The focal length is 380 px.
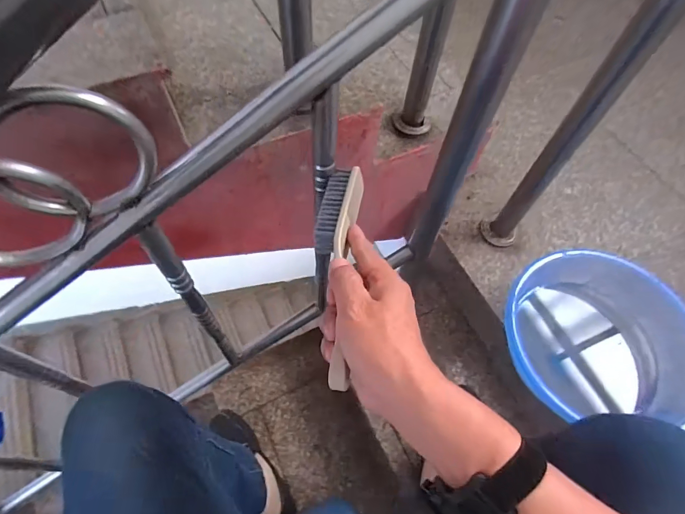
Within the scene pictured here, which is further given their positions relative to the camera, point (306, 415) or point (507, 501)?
point (306, 415)

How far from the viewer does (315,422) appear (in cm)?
90.8

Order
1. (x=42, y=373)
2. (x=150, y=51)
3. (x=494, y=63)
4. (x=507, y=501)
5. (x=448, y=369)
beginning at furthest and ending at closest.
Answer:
(x=448, y=369) → (x=42, y=373) → (x=150, y=51) → (x=494, y=63) → (x=507, y=501)

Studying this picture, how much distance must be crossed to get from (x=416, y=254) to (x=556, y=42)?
1033 mm

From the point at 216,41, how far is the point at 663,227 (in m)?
1.08

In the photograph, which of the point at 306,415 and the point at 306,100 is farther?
the point at 306,415

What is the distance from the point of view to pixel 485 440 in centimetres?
26.1

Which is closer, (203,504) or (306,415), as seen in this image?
(203,504)

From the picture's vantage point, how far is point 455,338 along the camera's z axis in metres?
0.89

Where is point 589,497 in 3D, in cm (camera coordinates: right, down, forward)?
(16.3, 15.9, 25.0)

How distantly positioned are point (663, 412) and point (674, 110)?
923 mm

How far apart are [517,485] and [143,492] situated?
1.302 feet

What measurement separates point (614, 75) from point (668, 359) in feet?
1.57

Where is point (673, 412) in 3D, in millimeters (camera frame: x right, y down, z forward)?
(554, 261, 638)

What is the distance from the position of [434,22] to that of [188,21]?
45.4cm

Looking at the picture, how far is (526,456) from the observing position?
0.27 meters

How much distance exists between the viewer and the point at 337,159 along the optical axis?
68.3 cm

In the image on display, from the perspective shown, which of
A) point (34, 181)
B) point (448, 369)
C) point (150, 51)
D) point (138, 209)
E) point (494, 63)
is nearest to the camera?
point (34, 181)

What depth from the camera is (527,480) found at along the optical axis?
25.1 centimetres

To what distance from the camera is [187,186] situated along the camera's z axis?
1.091 ft

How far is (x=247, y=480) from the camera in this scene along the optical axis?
0.67 metres

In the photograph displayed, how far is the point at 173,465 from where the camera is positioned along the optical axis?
1.496 feet

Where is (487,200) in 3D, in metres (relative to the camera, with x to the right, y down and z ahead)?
(0.346, -0.134, 0.916)
